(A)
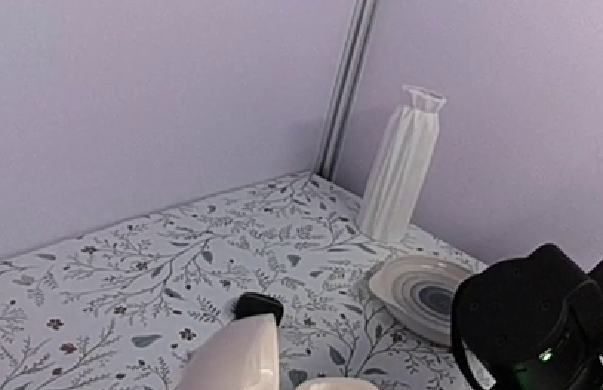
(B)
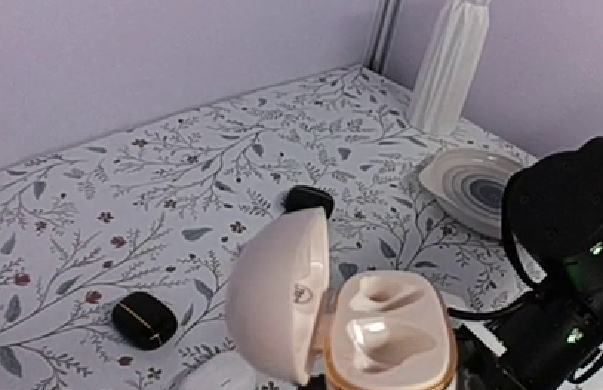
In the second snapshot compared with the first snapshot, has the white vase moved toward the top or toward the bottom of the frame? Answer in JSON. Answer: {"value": "toward the top"}
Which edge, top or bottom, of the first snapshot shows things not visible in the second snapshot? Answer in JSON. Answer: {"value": "top"}
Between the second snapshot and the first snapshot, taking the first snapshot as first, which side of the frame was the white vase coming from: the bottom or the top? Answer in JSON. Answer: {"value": "the bottom"}
